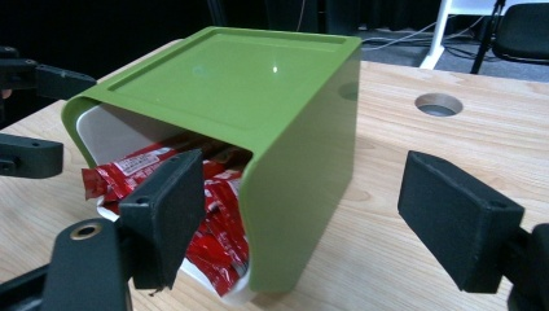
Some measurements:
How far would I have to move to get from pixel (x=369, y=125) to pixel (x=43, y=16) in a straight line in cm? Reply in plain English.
Best guess: 107.9 centimetres.

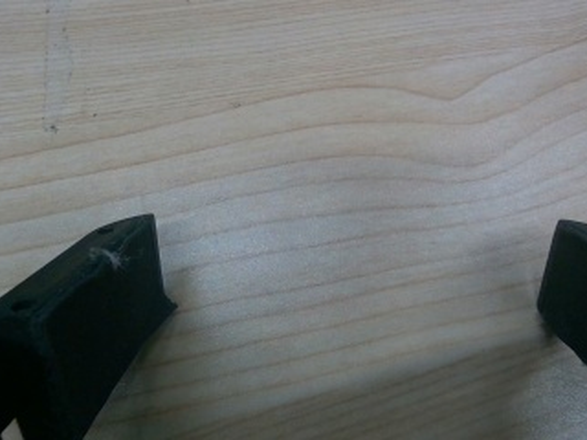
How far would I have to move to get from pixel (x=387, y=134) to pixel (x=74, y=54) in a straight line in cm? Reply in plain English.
Best guess: 10.9 centimetres.

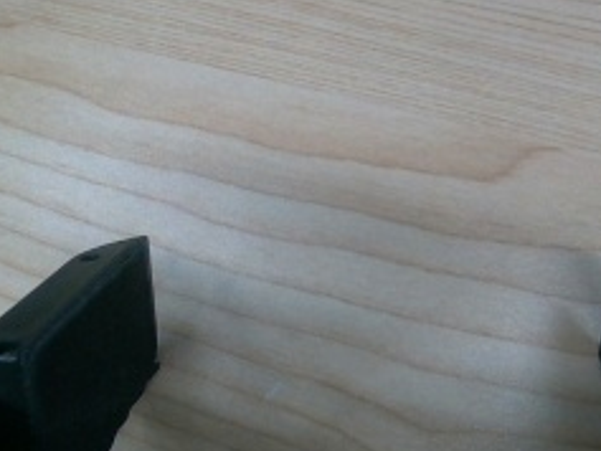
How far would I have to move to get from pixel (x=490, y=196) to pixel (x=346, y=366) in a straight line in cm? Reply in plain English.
Best guess: 4.7 centimetres.

